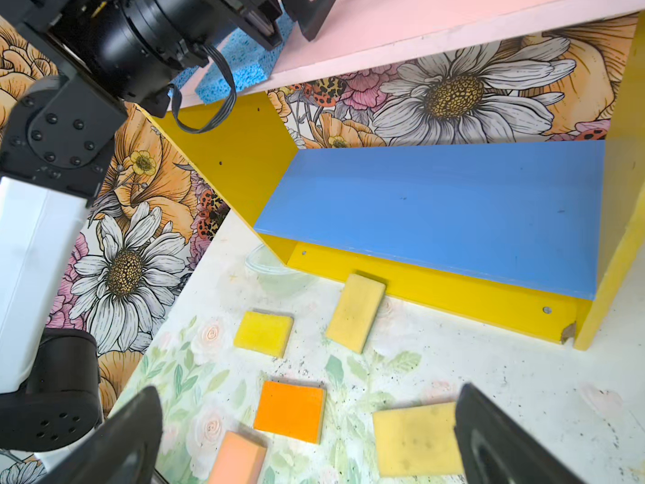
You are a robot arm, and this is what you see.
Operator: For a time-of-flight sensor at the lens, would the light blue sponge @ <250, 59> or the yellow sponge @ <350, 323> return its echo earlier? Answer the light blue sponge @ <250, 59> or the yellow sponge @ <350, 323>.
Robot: the light blue sponge
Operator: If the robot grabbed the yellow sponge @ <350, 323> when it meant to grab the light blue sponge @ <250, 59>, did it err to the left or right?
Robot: right
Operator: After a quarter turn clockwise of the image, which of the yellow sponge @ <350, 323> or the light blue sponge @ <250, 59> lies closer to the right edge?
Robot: the light blue sponge
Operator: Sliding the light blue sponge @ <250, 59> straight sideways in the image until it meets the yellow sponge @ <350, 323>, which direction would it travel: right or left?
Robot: right
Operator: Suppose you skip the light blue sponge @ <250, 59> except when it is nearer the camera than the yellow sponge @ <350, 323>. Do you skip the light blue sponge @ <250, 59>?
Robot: no
